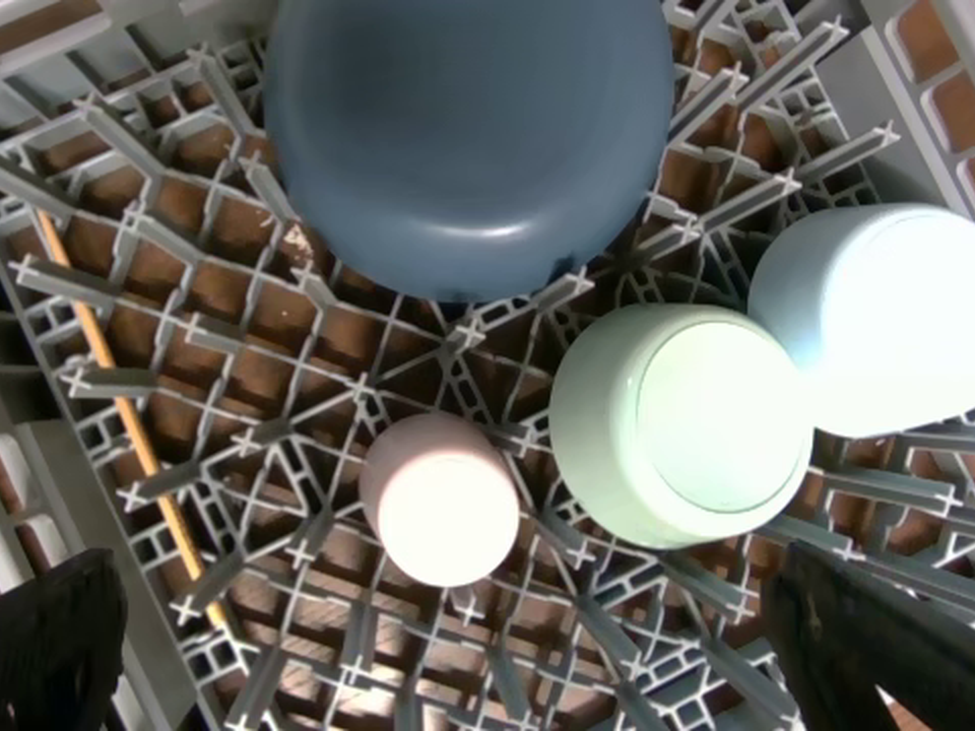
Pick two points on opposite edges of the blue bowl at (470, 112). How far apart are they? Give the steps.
Real size ≈ 17.2 cm
Edge pixels: (277, 151), (661, 151)
Apparent size = 661 - 277 = 384 px
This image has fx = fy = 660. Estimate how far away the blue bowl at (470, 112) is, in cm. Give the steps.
Depth = focal length · real size / apparent size = 660 · 17.2 / 384 = 29.6 cm
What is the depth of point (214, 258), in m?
0.36
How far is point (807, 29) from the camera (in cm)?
37.4
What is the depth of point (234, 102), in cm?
32.3
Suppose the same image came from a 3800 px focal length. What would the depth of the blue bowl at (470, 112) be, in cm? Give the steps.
Depth = focal length · real size / apparent size = 3800 · 17.2 / 384 = 170.2 cm
